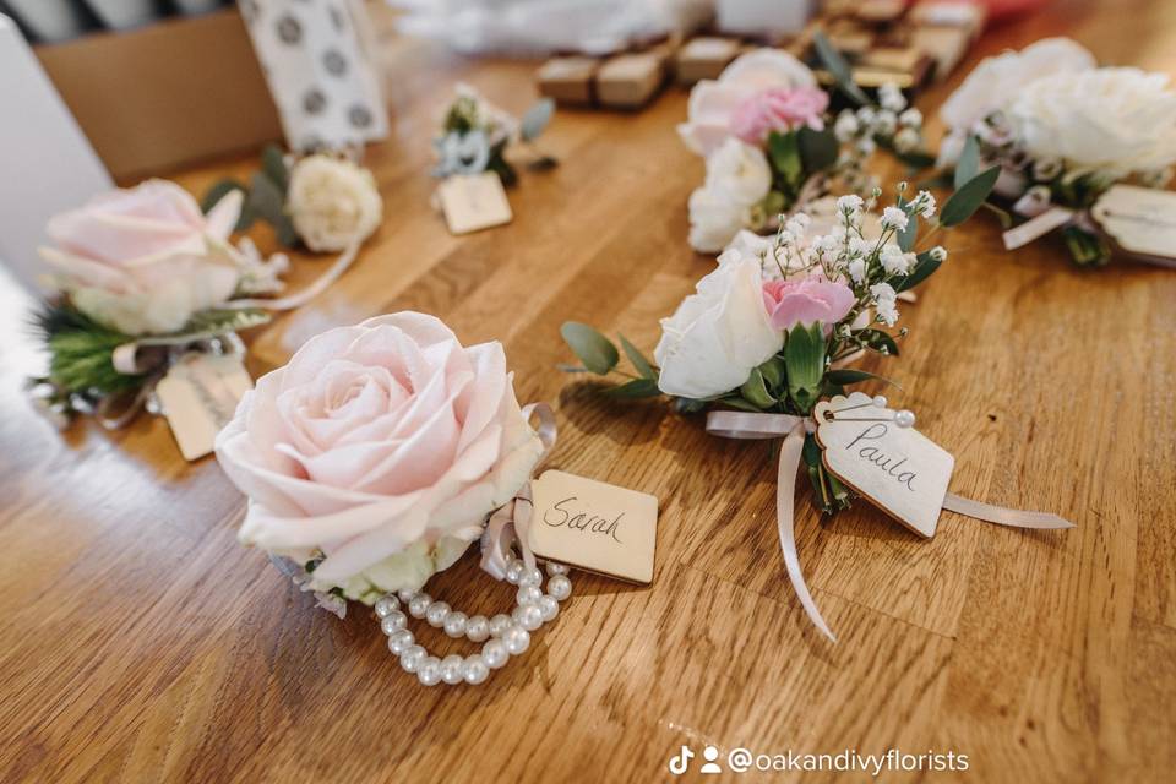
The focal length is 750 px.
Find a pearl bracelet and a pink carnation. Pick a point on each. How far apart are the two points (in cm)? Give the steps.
Pearl bracelet: pixel (475, 626), depth: about 23.5 cm
Pink carnation: pixel (779, 113), depth: about 34.6 cm
Offset across the image: about 23.7 cm
Depth offset = 34.6 - 23.5 = 11.1 cm
Distance = sqrt(offset across the image^2 + depth offset^2) = sqrt(23.7^2 + 11.1^2) = 26.2 cm
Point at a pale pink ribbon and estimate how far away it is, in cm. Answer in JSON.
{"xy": [788, 489], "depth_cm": 24.9}
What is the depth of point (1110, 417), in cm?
27.4
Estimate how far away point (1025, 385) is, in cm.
29.0
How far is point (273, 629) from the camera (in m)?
0.248
